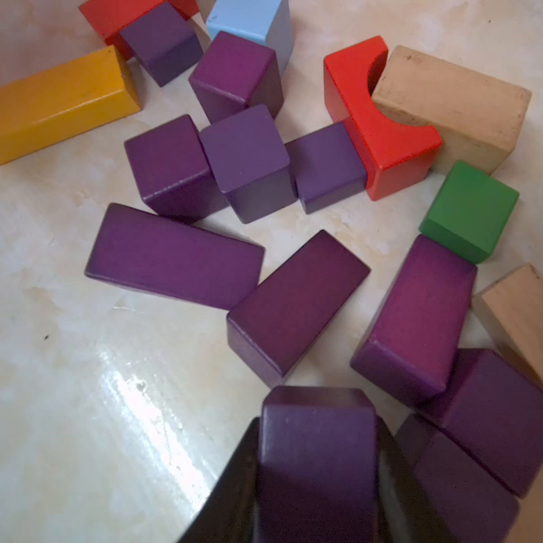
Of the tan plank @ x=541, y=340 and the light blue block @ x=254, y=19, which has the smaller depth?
the tan plank

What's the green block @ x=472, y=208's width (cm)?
around 2.9cm

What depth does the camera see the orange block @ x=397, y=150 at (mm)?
around 122mm

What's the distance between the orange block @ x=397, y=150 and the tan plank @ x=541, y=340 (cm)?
around 8.7cm

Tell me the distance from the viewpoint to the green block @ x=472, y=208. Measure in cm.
around 12.7cm

